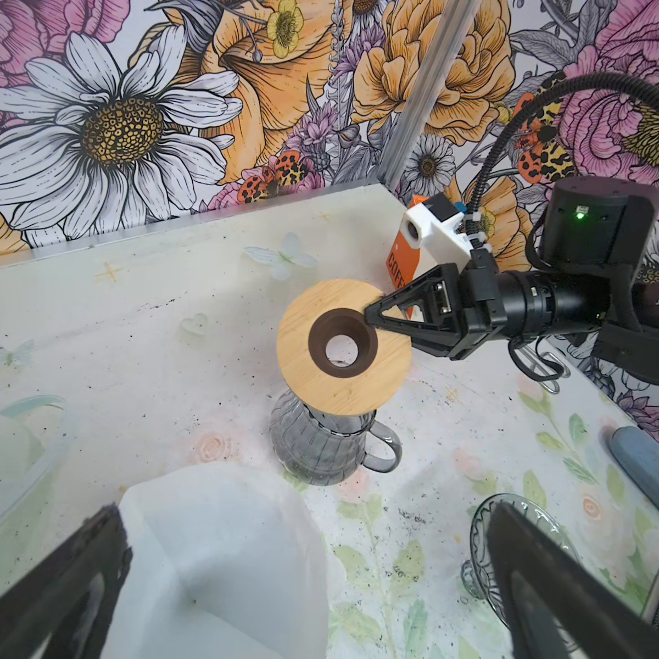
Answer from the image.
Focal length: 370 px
- i need the depth for the round wooden collar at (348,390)
A. 59.4cm B. 31.1cm
- B. 31.1cm
- Is the round wooden collar left or right of the gripper, and by how much?
A. 3.6cm right B. 3.6cm left
- A. 3.6cm right
